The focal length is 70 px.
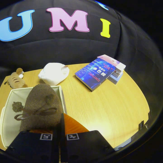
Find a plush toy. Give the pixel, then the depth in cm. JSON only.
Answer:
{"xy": [16, 80], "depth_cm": 34.8}

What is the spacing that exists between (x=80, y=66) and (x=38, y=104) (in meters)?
0.543

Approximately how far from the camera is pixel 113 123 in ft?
0.981

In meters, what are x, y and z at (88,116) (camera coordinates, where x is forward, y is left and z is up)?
(0.320, -0.043, -0.185)

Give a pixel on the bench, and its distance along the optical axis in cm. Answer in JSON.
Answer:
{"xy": [105, 106], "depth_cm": 37.4}

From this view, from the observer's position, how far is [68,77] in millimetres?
502

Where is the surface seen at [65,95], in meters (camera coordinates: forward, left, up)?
(0.391, 0.082, -0.086)

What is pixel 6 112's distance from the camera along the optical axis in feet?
0.391

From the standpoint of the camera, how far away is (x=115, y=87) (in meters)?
0.505

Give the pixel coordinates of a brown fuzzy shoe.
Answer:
[41, 106]

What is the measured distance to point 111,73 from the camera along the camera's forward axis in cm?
48.1

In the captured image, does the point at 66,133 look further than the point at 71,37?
No

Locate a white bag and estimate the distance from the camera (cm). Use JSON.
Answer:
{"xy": [53, 73], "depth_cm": 36.7}

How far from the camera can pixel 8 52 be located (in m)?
0.321

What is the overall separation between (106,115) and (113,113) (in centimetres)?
5.3

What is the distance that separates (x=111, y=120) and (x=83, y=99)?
0.683 ft

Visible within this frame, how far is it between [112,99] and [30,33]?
742mm

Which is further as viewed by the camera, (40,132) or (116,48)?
(116,48)

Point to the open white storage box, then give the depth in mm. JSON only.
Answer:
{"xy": [9, 117], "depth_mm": 119}

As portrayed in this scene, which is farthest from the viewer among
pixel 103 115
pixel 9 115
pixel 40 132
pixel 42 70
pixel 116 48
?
pixel 116 48

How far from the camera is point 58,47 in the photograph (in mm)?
531

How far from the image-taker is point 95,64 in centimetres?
52.4
